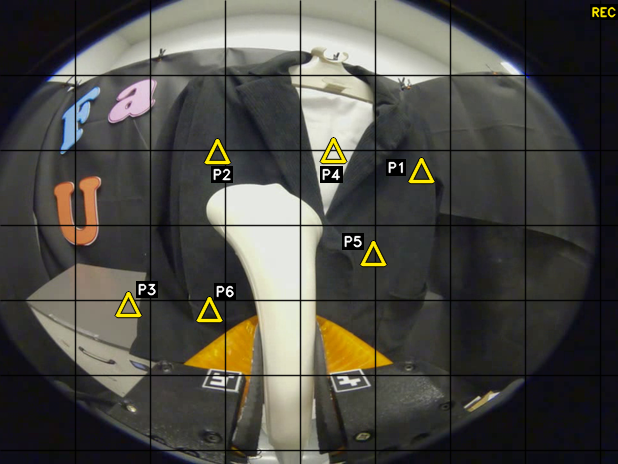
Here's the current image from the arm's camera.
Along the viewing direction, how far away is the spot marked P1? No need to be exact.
Around 10 inches.
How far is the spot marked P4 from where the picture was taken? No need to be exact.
Around 9 inches.
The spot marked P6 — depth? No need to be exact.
Around 8 inches.
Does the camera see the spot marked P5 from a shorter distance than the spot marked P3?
Yes.
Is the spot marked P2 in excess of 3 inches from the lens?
Yes.
